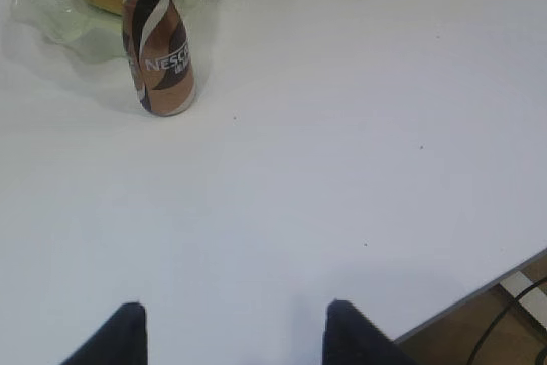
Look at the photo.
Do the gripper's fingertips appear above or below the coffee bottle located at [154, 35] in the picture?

Below

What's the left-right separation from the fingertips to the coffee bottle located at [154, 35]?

Left 0.064 meters

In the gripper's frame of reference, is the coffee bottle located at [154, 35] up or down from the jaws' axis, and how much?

Up 0.057 meters

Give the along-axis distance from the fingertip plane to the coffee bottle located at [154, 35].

0.339 meters

